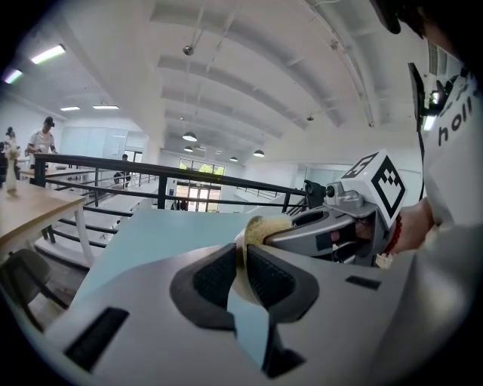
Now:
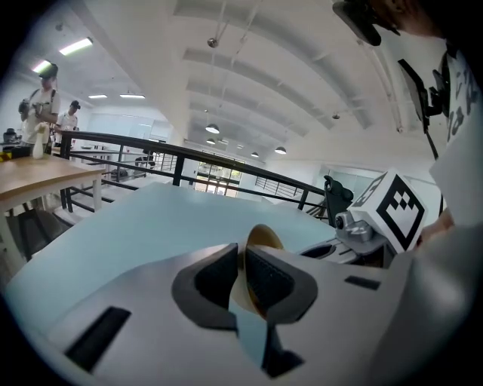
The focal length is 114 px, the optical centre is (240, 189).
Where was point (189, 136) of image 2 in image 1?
[166, 144]
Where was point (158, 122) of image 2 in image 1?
[133, 133]
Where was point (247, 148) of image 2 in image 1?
[225, 153]
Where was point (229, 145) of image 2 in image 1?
[208, 152]
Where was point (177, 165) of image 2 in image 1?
[160, 185]
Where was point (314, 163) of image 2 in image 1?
[291, 163]
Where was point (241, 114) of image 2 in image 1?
[218, 121]
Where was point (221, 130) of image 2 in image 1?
[198, 137]
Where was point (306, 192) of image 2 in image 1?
[288, 195]
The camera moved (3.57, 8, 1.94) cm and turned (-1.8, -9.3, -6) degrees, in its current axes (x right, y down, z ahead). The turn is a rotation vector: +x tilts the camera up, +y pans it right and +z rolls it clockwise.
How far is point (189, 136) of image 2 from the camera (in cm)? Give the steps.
Same point in image 1: (166, 144)
Lens distortion: too large to triangulate
Depth by eye ≈ 622.9 cm
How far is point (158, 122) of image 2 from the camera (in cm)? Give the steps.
Same point in image 1: (133, 133)
Lens distortion: too large to triangulate
Depth by eye ≈ 413.8 cm
